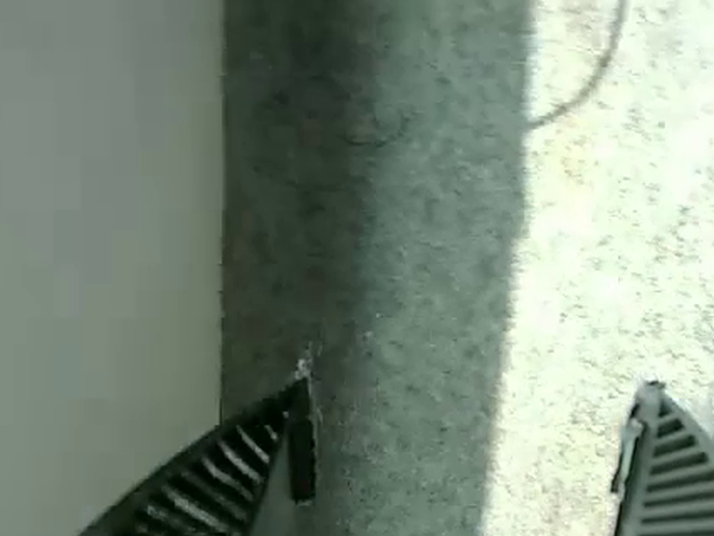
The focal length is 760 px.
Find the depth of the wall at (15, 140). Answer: It's about 12.0 inches away.
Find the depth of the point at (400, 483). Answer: It's about 12.8 inches away.
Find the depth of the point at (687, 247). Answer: It's about 9.5 inches away.
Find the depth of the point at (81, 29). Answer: It's about 12.5 inches away.
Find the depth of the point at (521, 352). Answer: It's about 11.2 inches away.
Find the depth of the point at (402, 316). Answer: It's about 12.5 inches away.
